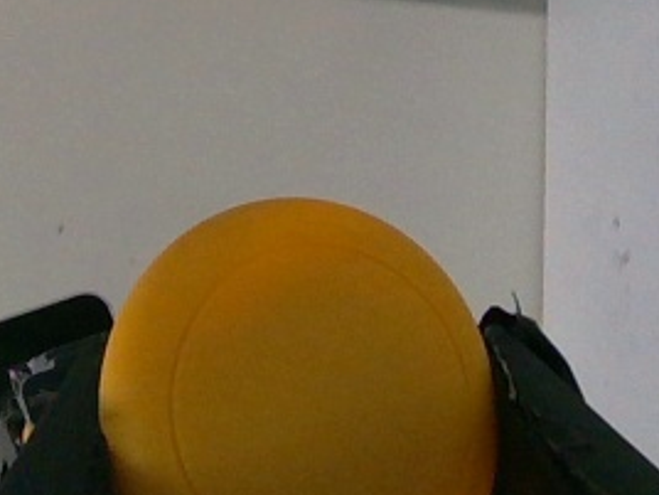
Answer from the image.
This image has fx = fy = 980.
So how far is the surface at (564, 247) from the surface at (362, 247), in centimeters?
77
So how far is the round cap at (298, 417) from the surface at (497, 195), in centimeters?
82
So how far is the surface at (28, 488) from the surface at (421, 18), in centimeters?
86
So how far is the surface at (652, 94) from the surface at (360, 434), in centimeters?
66
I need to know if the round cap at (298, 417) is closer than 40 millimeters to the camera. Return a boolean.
false
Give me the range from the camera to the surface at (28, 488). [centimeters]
8
